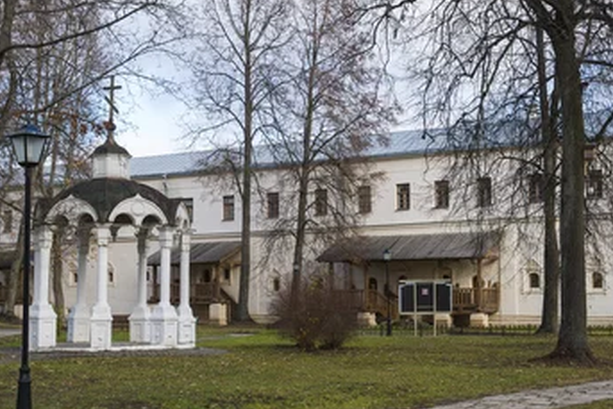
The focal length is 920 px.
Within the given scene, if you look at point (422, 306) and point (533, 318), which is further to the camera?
point (533, 318)

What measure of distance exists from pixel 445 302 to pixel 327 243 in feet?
35.8

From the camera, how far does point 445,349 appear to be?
23.4m

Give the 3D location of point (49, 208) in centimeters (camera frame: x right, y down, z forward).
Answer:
(-659, 10, 2396)

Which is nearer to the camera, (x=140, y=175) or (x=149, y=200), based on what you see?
(x=149, y=200)

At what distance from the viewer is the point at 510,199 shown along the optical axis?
20.1 m

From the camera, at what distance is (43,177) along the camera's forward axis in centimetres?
3839

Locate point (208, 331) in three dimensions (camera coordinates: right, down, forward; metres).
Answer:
(-3.76, 4.87, 35.51)

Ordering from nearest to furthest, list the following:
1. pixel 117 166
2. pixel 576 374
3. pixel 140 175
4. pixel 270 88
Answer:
pixel 576 374 → pixel 117 166 → pixel 270 88 → pixel 140 175

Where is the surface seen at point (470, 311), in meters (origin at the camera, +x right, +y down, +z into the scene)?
(7.27, 4.74, 40.53)

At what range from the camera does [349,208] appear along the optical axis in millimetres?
43082

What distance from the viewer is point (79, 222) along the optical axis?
948 inches

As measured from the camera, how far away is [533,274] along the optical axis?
40854mm

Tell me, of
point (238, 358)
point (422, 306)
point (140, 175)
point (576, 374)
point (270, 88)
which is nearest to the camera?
point (576, 374)

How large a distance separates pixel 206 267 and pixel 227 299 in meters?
2.53

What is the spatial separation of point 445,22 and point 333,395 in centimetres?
729

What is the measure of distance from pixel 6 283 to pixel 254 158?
15309mm

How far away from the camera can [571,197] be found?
18007 mm

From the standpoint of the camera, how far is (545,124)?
18.9 m

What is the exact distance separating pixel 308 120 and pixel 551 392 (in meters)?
24.4

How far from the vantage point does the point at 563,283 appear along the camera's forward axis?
60.0ft

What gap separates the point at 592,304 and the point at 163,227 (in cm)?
2233

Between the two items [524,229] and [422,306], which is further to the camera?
[524,229]
